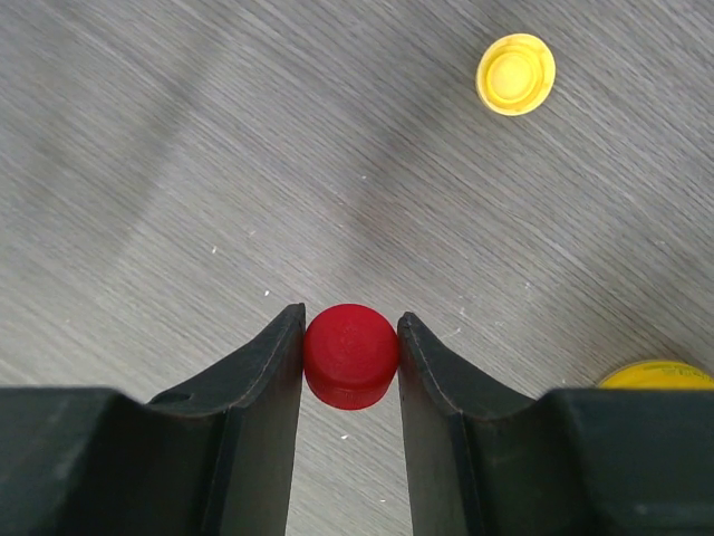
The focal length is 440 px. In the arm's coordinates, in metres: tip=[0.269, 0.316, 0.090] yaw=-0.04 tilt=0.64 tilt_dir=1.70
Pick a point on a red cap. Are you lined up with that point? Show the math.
Red cap: at (350, 341)
Where the gripper would land if it went straight down: (350, 320)
Error right in the image ≈ 0.002 m
Error up in the image ≈ 0.000 m
Image right, in the arm's axes = (cos(yaw), sin(yaw)) = (cos(-0.04), sin(-0.04)) = (0.999, -0.040)
Image up, in the arm's axes = (-sin(yaw), cos(yaw)) = (0.040, 0.999)
Move = error right × image right + error up × image up = 0.002 × (0.999, -0.040) + 0.000 × (0.040, 0.999) = (0.002, 0.000) m
New position = tip + move = (0.269, 0.316) + (0.002, 0.000) = (0.271, 0.316) m
Distance to move = √(0.002² + 0.000²) = 0.002 m
Lined up (within 0.02 m)? 0.002 < 0.02, so yes
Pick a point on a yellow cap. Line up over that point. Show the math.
Yellow cap: at (517, 67)
Where the gripper would land if it went straight down: (350, 320)
Error right in the image ≈ 0.059 m
Error up in the image ≈ 0.089 m
Image right, in the arm's axes = (cos(yaw), sin(yaw)) = (cos(-0.04), sin(-0.04)) = (0.999, -0.040)
Image up, in the arm's axes = (-sin(yaw), cos(yaw)) = (0.040, 0.999)
Move = error right × image right + error up × image up = 0.059 × (0.999, -0.040) + 0.089 × (0.040, 0.999) = (0.063, 0.087) m
New position = tip + move = (0.269, 0.316) + (0.063, 0.087) = (0.332, 0.403) m
Distance to move = √(0.063² + 0.087²) = 0.107 m
Lined up to begin with (within 0.02 m)? 0.107 ≥ 0.02, so no
